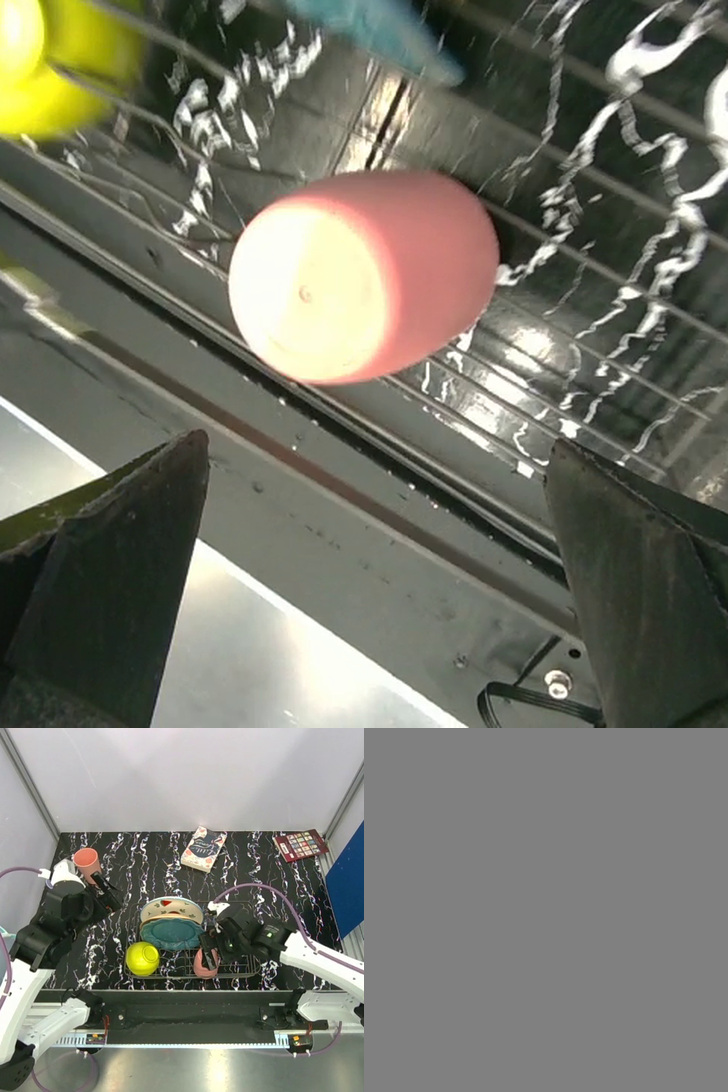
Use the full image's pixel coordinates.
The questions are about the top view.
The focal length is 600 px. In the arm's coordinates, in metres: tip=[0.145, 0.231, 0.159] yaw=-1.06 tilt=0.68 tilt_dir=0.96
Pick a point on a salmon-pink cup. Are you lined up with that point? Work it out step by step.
Salmon-pink cup: pixel (365, 274)
Going straight down, the gripper lands at: (479, 333)
Offset right in the picture ≈ -0.007 m
Offset up in the picture ≈ 0.042 m
Picture right, in the arm's axes = (cos(yaw), sin(yaw)) = (cos(-1.06), sin(-1.06)) = (0.489, -0.872)
Picture up, in the arm's axes = (-sin(yaw), cos(yaw)) = (0.872, 0.489)
Move = offset right * picture right + offset up * picture up = -0.007 * (0.489, -0.872) + 0.042 * (0.872, 0.489) = (0.033, 0.027) m
Target = tip + move = (0.145, 0.231) + (0.033, 0.027) = (0.178, 0.258) m
Length of the move = sqrt(0.033^2 + 0.027^2) = 0.043 m
Lined up (within 0.02 m)? 0.043 >= 0.02, so no
